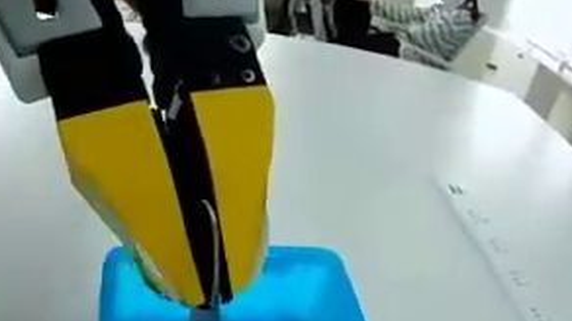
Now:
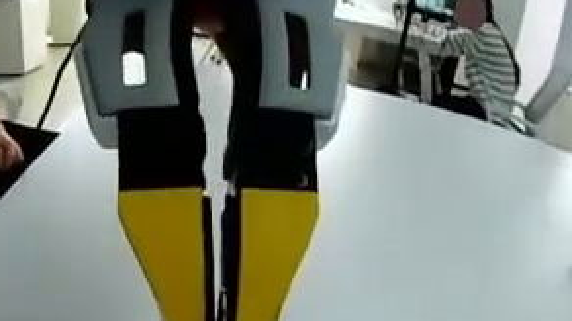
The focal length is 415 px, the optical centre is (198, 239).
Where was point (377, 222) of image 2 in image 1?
hidden
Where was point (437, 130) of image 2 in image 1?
[293, 58]
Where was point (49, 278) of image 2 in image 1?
out of view
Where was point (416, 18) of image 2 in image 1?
out of view
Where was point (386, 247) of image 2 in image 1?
hidden
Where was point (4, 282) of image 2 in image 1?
out of view
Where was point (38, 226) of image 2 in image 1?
out of view
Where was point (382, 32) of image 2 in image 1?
out of view
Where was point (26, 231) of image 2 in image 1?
out of view
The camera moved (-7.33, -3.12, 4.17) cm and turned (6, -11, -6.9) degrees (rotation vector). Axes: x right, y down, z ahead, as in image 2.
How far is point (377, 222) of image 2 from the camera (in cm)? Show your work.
Same point in image 1: hidden, so can't triangulate
Estimated depth ≈ 34.1 cm
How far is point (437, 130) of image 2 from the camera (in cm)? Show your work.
Same point in image 1: (293, 58)
Lens distortion: too large to triangulate
Estimated depth ≈ 55.9 cm
